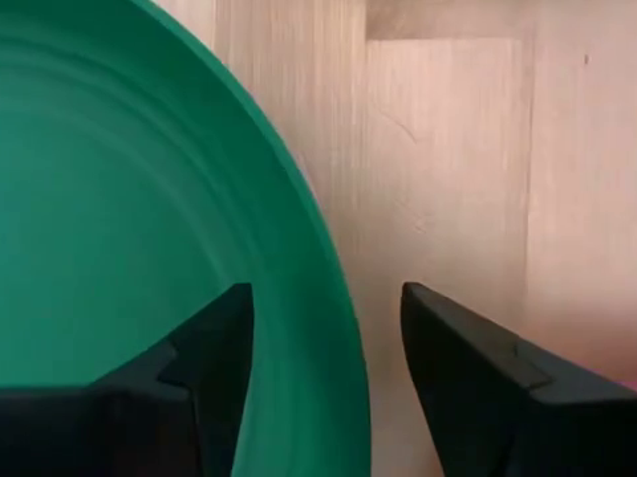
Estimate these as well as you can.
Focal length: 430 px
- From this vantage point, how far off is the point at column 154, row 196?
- 127 millimeters.
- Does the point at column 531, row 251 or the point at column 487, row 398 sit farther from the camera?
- The point at column 531, row 251.
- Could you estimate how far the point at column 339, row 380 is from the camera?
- 121 millimeters.
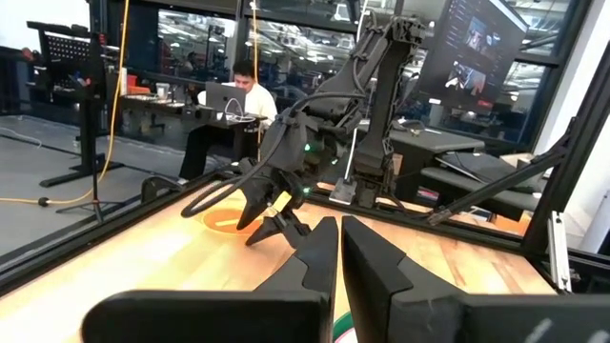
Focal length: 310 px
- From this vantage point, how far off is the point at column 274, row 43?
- 3379 millimeters.
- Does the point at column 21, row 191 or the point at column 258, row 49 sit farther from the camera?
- The point at column 258, row 49.
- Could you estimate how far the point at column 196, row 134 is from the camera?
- 2196 millimeters.
